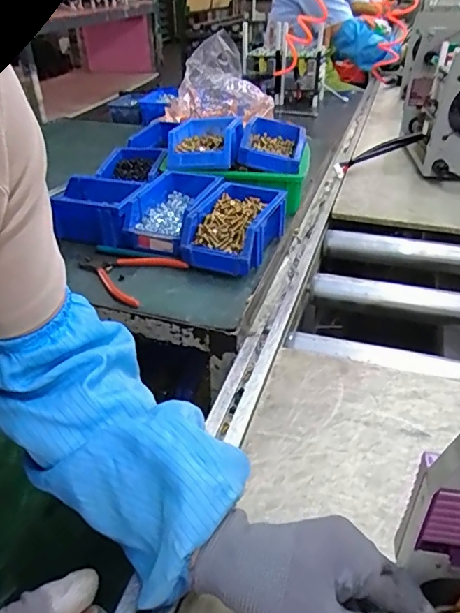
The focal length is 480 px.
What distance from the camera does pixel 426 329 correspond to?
70.0 cm

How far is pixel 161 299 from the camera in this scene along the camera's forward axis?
61.9 cm

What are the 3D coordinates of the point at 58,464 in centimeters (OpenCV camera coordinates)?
(-11.0, 10.1, 30.7)

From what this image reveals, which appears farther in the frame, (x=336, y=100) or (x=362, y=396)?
(x=336, y=100)

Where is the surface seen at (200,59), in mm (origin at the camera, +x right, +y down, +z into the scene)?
(-64, -549, 1065)

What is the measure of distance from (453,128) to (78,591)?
99.1 centimetres

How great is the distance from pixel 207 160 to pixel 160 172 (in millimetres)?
82

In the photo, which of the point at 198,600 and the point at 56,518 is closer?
the point at 198,600

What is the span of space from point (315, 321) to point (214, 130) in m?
0.413

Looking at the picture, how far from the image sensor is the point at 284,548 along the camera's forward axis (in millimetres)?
277

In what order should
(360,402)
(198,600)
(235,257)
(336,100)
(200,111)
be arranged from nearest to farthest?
(198,600) → (360,402) → (235,257) → (200,111) → (336,100)

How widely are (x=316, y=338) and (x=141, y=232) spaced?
295 mm

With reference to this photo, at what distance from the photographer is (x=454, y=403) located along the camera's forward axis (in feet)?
1.591

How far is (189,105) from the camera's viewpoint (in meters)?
1.061

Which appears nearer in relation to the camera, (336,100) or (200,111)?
(200,111)

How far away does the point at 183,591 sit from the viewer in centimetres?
32.6

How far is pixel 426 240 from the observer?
2.682 ft

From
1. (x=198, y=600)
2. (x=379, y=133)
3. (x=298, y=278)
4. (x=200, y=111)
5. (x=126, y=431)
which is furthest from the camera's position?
(x=379, y=133)

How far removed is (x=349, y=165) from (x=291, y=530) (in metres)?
0.883

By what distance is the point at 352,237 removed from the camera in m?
0.825

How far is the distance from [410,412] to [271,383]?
0.464 ft

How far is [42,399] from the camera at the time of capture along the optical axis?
315mm

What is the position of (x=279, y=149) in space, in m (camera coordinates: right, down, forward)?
(0.091, -0.291, 0.890)
